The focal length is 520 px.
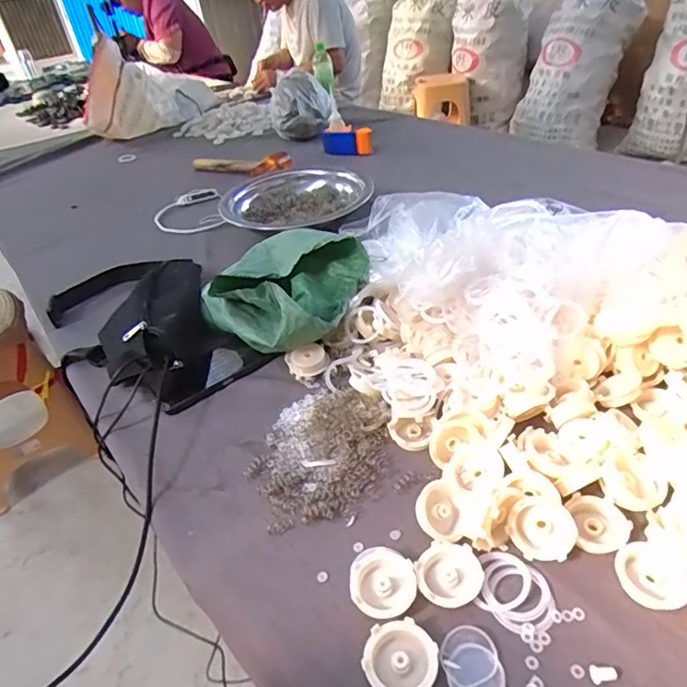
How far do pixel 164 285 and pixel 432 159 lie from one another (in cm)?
83.4

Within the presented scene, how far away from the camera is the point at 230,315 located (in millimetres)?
724

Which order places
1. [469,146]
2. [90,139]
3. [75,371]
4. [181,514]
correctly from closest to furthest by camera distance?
[181,514] < [75,371] < [469,146] < [90,139]

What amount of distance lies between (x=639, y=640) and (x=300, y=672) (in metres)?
0.261

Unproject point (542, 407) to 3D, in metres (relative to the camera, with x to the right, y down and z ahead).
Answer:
(0.214, 0.069, 0.556)

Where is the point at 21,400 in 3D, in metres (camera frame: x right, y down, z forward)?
(-1.113, 0.196, 1.791)

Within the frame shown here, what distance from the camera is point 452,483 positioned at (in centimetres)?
50.4

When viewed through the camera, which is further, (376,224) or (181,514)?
(376,224)

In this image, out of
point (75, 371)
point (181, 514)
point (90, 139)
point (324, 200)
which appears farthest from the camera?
point (90, 139)

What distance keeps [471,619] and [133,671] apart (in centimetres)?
98.5

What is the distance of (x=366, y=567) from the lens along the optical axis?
450 millimetres

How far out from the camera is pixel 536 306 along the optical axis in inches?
23.90

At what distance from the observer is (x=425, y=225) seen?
0.794m

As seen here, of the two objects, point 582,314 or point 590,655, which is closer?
point 590,655

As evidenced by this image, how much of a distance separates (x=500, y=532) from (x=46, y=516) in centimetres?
142.8

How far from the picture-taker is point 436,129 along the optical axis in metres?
1.350

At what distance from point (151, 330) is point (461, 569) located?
0.486m

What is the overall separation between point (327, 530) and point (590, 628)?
232 mm

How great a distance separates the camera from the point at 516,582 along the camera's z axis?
43.8 cm

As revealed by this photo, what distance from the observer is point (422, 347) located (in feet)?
2.152

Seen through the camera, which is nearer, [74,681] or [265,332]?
[265,332]

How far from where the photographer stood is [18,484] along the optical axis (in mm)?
1506

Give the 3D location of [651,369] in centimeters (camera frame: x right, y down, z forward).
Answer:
(35.3, 3.0, 59.4)
